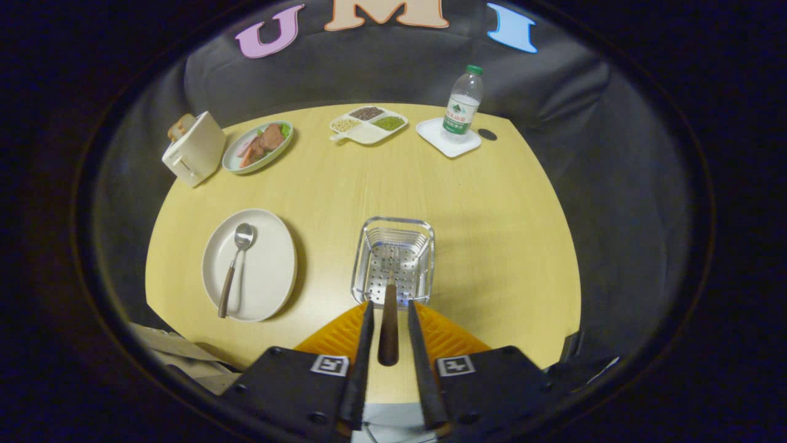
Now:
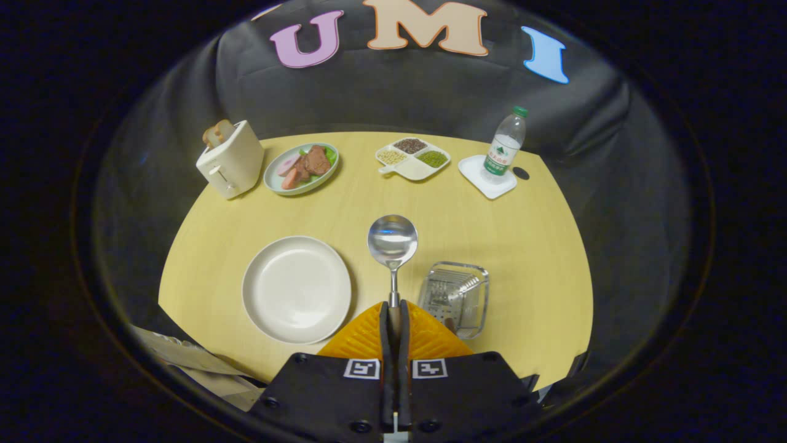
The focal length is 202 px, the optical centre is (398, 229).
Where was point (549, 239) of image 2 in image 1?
[521, 199]
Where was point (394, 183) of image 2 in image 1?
[347, 149]
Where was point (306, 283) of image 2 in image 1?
[257, 258]
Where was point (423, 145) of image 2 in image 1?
[380, 112]
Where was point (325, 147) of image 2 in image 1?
[281, 124]
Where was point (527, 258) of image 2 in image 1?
[496, 219]
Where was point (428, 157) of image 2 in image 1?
[384, 122]
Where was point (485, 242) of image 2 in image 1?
[444, 202]
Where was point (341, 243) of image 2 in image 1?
[291, 213]
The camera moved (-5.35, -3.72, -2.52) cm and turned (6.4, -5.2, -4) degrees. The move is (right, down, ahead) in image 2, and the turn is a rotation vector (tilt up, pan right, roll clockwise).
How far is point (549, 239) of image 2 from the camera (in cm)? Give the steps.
Same point in image 1: (521, 199)
Lens distortion: too large to triangulate
Depth: about 36.0 cm
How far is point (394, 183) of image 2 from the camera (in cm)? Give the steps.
Same point in image 1: (347, 149)
Lens distortion: too large to triangulate
Depth: about 45.4 cm
